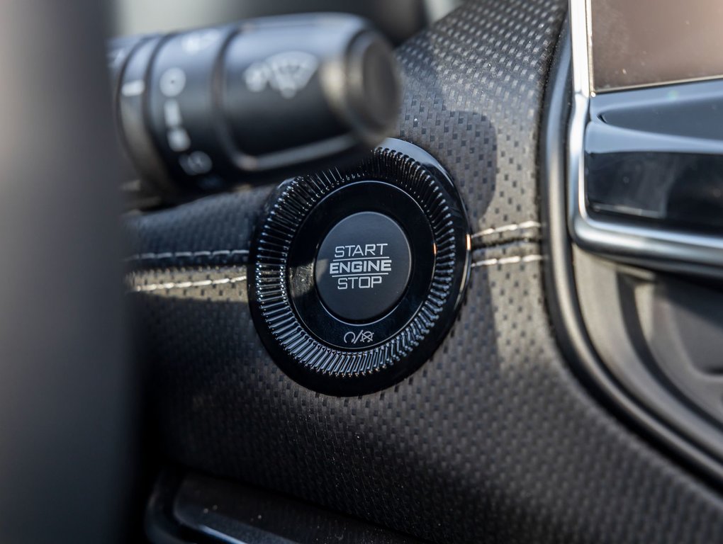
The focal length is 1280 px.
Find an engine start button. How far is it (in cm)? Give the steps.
Position in the image: (362, 266)
Edges: (345, 319), (380, 213)
Size in the image = √((380 - 345)² + (319 - 213)²) = 112 px
True size ≈ 3.0 cm
Distance from the camera = focal length × true size / size in the image = 1280 × 3.0 / 112 = 34.3 cm
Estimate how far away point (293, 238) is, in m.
0.358
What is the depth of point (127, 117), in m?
0.264
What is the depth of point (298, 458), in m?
0.363
